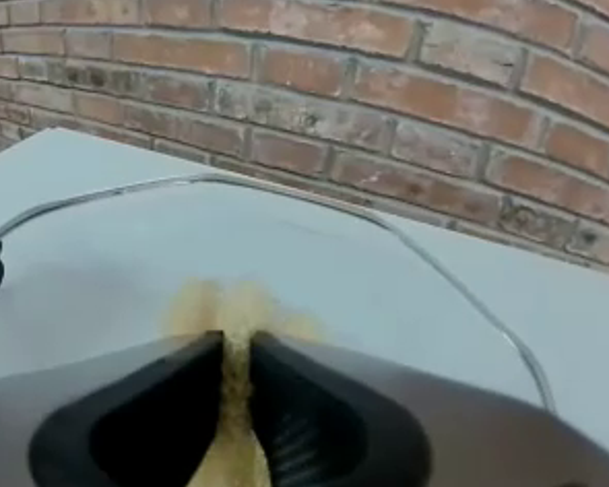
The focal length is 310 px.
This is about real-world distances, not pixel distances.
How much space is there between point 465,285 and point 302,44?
30.7 centimetres

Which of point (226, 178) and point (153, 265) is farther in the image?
point (226, 178)

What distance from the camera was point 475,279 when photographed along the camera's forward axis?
28.0 cm

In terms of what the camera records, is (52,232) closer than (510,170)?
Yes

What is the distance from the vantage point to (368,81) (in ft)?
1.109

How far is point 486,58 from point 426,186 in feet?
0.572

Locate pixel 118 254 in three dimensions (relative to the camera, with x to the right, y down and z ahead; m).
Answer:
(-0.149, 0.014, 0.227)

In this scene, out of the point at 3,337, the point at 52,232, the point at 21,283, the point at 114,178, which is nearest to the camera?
the point at 3,337

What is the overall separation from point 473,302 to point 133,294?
271 mm

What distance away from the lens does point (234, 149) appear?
0.435 m

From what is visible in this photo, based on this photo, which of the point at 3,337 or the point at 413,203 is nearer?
the point at 3,337

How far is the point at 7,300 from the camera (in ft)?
0.559

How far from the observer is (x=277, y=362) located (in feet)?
0.322

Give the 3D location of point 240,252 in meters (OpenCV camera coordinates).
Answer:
(-0.052, 0.008, 0.255)

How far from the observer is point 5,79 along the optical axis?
1.426ft

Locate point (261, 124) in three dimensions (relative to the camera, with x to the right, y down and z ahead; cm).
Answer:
(-5.6, -16.1, 40.2)

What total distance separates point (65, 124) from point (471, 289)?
71.3 centimetres

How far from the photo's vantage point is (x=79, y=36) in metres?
0.351

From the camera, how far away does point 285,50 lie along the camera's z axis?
0.330m

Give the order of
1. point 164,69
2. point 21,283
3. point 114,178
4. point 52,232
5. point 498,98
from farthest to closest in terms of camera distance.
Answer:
point 164,69
point 498,98
point 114,178
point 52,232
point 21,283

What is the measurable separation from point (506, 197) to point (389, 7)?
28.4 centimetres

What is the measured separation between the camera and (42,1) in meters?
0.312

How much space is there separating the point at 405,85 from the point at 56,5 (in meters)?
0.568
